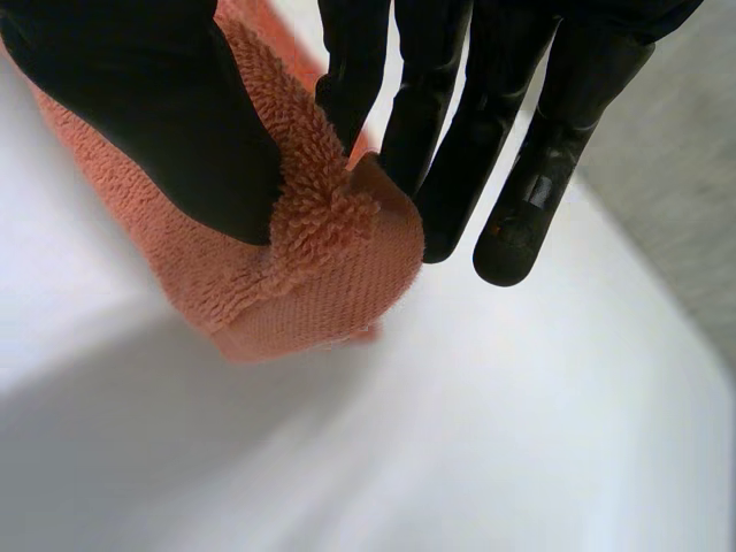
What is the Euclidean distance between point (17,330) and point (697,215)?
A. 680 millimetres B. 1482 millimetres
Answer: A.
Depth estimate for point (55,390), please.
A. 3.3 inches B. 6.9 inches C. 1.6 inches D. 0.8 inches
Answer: B.
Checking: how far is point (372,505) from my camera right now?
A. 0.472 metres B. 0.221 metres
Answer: B.
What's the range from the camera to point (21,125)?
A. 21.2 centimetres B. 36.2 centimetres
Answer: A.
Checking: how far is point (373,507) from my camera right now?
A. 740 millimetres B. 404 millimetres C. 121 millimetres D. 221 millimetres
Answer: D.
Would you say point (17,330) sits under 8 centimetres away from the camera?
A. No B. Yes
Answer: A.
